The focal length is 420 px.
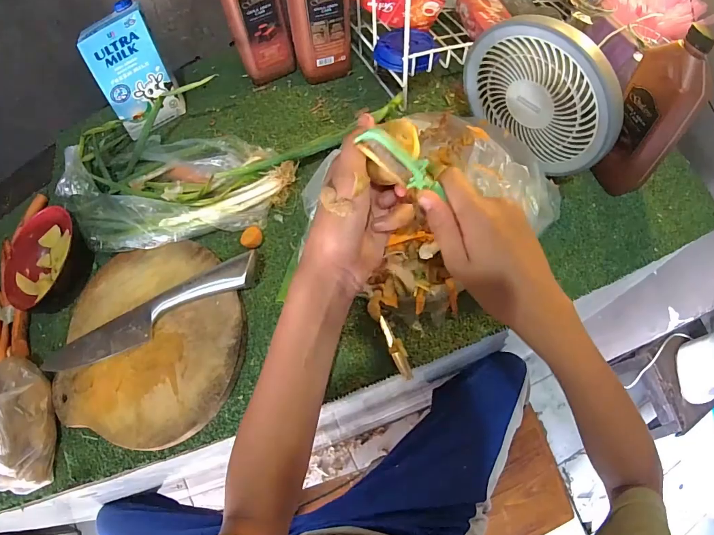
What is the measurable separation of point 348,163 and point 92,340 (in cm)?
35.6

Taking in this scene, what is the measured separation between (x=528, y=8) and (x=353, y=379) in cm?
57.7

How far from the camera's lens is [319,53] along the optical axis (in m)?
0.520

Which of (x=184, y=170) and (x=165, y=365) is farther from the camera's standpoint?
(x=184, y=170)

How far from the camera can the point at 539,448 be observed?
98.4 centimetres

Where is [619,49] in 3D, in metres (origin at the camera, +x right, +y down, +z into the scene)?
(0.351, -0.315, 0.436)

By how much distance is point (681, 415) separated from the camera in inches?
32.48

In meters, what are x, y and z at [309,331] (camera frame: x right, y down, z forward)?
(-0.036, 0.048, 0.314)

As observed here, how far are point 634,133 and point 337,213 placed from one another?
0.358m

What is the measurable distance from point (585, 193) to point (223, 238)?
45.2 cm

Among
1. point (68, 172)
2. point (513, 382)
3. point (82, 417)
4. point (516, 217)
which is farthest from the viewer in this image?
point (513, 382)

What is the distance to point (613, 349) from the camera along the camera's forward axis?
3.252 feet

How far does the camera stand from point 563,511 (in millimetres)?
911

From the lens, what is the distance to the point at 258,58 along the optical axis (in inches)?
20.91

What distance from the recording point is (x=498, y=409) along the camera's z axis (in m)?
0.595

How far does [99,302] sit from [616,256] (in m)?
0.621

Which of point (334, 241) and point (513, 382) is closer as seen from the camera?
point (334, 241)

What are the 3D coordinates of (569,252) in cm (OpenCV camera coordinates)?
(24.5, -2.2, 44.2)

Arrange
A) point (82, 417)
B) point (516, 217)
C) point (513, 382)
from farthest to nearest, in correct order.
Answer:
1. point (513, 382)
2. point (82, 417)
3. point (516, 217)

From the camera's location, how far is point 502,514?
925 mm

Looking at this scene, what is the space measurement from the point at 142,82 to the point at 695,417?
4.693ft

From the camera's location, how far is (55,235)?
1.561 ft
